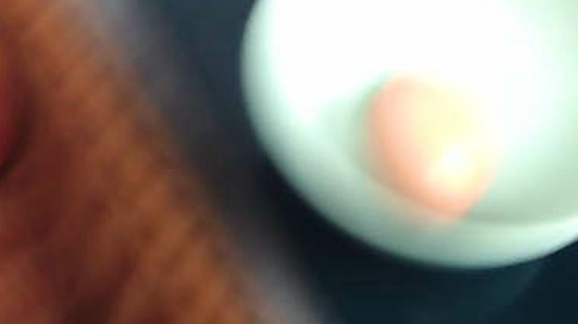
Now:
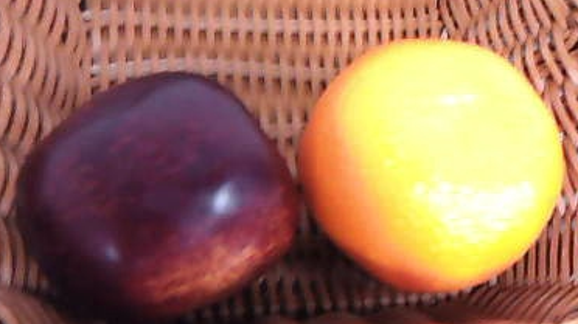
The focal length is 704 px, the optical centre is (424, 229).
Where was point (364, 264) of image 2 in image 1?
out of view
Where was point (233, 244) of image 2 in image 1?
out of view
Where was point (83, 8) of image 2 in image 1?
out of view
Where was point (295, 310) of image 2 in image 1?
out of view
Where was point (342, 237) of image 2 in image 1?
out of view
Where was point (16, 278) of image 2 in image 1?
out of view
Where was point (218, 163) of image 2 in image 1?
out of view
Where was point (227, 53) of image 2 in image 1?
out of view
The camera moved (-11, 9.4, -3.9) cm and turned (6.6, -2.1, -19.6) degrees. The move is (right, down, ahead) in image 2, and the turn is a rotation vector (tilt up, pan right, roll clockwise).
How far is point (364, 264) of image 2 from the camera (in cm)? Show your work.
Match in image 1: out of view, so can't triangulate
Depth by eye ≈ 19.9 cm
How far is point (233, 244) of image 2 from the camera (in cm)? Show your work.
Match in image 1: out of view, so can't triangulate
Depth by eye ≈ 17.1 cm
